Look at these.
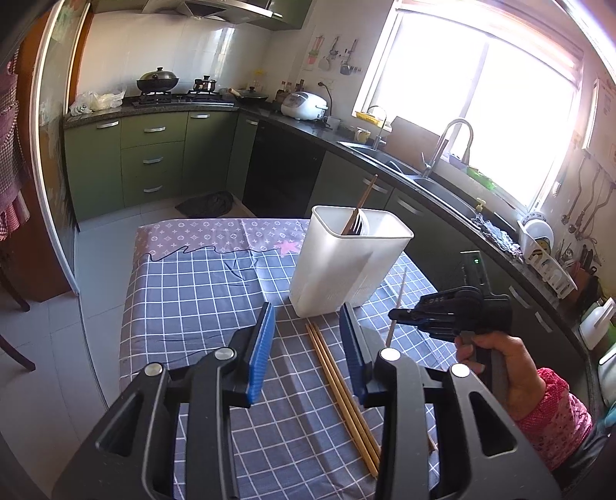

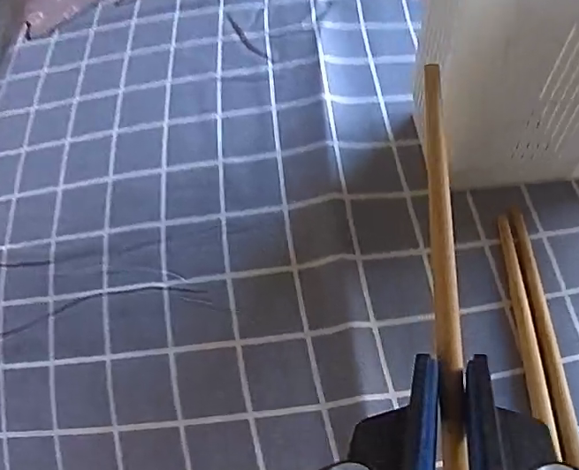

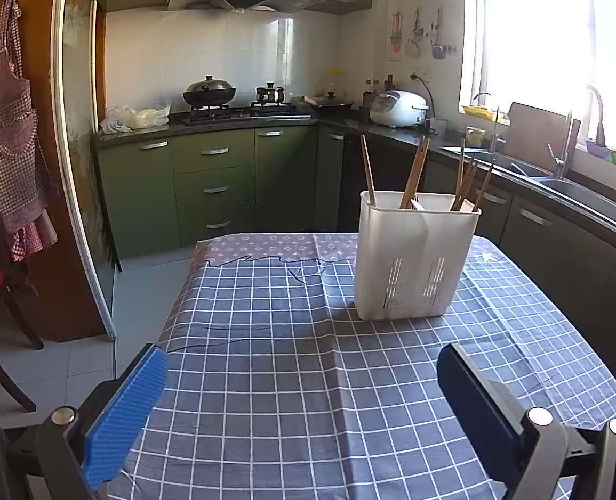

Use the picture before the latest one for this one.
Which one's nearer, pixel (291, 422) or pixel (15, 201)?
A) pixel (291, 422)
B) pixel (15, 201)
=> A
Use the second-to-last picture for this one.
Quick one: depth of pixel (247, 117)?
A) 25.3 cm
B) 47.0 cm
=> A
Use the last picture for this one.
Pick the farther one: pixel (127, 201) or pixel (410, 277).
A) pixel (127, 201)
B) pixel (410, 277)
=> A
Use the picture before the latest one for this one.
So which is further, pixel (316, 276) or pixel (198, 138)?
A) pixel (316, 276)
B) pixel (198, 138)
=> B
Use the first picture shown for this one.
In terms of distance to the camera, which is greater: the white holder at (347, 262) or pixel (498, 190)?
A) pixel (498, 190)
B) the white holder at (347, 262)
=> A
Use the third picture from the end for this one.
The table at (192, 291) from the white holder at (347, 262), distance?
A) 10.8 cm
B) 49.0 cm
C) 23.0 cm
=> C
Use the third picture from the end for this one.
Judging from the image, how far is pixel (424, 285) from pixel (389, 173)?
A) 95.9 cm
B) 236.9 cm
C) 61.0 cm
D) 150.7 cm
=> C
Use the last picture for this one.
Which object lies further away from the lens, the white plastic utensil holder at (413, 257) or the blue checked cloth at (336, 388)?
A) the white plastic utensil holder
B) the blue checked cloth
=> A
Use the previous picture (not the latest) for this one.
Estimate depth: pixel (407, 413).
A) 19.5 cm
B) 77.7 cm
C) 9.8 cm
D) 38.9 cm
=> C
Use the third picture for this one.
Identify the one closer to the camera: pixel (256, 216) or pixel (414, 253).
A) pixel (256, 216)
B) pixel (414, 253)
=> B
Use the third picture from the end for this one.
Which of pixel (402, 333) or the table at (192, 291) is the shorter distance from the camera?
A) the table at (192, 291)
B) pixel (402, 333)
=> A
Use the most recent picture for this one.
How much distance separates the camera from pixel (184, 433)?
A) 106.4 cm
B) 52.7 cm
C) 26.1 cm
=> C
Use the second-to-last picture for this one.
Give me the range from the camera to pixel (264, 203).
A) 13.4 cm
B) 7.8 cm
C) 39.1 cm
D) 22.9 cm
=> D
